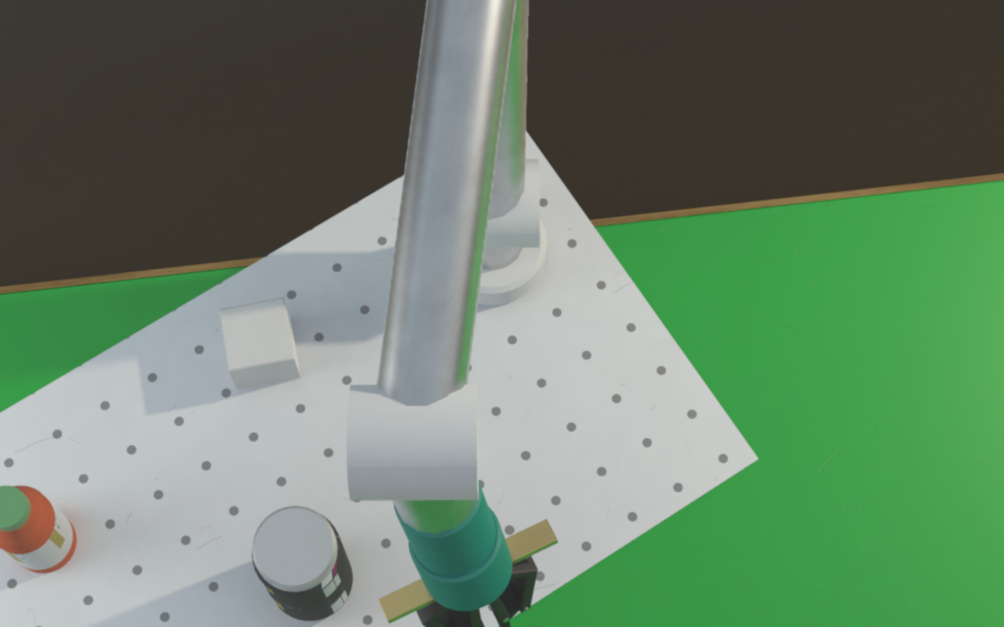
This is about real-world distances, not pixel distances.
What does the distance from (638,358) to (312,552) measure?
1.062 feet

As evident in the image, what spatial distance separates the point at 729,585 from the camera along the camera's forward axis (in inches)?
55.86

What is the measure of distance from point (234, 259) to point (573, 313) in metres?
0.772

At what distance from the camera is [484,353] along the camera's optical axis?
58.15 inches

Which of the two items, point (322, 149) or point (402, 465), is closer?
point (402, 465)

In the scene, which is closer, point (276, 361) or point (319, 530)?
point (319, 530)

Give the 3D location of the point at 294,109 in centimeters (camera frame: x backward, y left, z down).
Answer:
(-180.9, 19.9, -19.6)

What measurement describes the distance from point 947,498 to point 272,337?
529mm

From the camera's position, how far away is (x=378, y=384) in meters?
1.051

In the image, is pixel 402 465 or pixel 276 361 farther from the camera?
pixel 276 361

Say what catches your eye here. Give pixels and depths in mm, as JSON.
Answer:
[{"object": "block", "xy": [260, 343], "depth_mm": 1427}]

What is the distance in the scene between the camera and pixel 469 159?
1.042m

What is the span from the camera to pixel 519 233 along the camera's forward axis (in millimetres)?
1376

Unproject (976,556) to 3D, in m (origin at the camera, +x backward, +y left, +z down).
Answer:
(-1.426, -0.360, 0.184)

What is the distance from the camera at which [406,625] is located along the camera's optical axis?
1408 millimetres

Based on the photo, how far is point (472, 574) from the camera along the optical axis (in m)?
1.157

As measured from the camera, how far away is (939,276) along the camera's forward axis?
1.498 meters

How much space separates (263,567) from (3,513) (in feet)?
0.614
